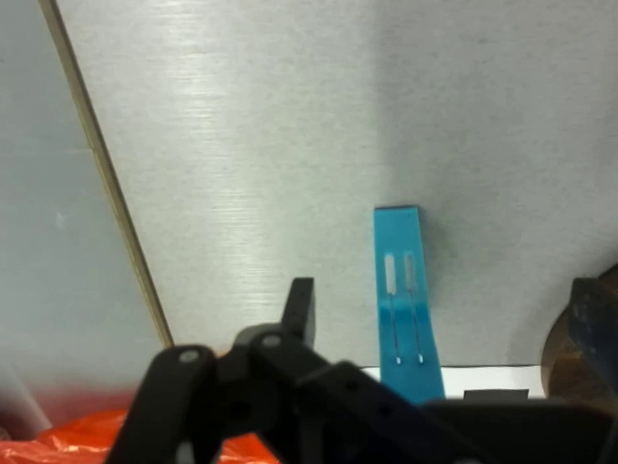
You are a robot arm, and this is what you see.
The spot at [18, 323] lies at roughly 0.293 m from the camera.
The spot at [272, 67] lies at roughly 0.201 m from the camera.
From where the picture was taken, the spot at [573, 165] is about 0.205 m away.
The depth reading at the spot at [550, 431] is 0.085 m.
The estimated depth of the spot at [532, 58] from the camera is 0.185 m.
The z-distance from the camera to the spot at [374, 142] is 0.210 m.
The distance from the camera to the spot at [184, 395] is 0.098 m.
